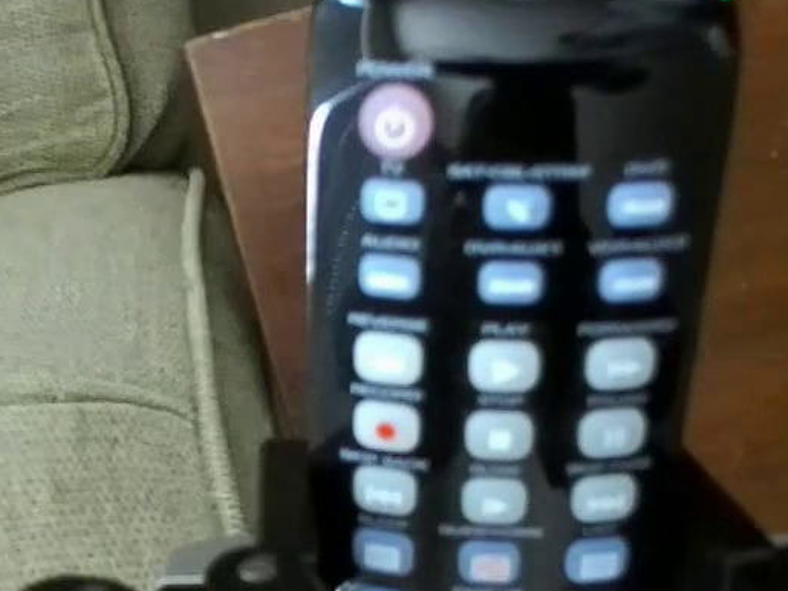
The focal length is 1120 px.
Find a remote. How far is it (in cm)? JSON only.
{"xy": [527, 45], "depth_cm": 13.0}
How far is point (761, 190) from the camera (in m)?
0.440
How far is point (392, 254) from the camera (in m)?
0.141
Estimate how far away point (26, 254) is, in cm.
42.9
